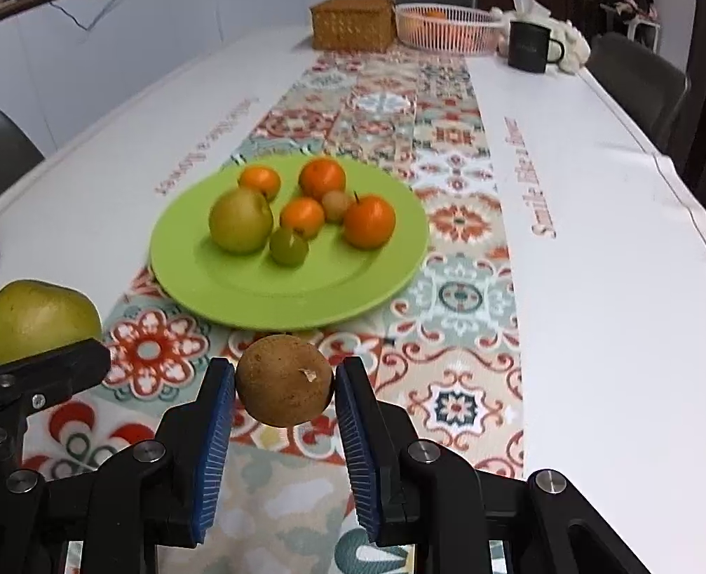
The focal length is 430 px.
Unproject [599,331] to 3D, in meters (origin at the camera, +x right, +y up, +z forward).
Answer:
(0.182, -0.035, 0.280)

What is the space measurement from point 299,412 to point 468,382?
6.48 inches

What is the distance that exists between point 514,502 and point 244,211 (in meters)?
0.269

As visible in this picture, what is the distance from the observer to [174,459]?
7.3 centimetres

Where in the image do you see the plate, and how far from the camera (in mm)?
(377, 283), 287 mm

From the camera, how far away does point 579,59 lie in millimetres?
761

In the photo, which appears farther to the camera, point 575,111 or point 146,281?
point 575,111

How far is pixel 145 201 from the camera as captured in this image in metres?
0.392

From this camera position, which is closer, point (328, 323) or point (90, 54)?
point (328, 323)

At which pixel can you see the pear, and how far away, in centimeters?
(41, 322), 12.1 centimeters

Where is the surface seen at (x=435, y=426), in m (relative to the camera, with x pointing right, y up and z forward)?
(0.048, -0.078, 0.233)

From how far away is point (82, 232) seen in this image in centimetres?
35.6

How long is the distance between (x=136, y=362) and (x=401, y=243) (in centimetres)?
20.5

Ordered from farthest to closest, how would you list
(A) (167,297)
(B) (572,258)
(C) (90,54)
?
1. (C) (90,54)
2. (B) (572,258)
3. (A) (167,297)

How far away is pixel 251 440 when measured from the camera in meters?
0.223

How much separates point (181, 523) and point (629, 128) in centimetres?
75.1

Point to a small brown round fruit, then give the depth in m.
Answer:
[284,379], 0.112 m

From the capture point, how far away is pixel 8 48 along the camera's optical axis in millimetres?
698

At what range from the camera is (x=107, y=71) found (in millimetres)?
1084

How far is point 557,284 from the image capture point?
1.032 feet
